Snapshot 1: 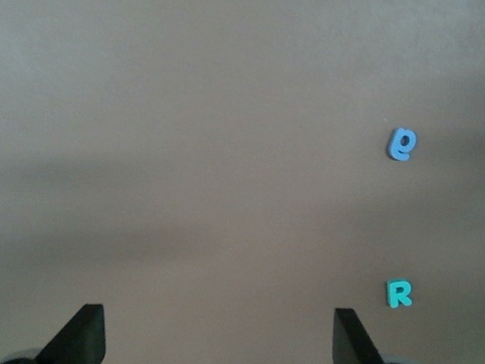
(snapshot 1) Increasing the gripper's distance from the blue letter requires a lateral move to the left.
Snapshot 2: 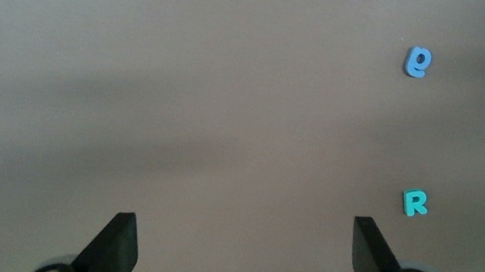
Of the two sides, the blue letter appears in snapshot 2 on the right.
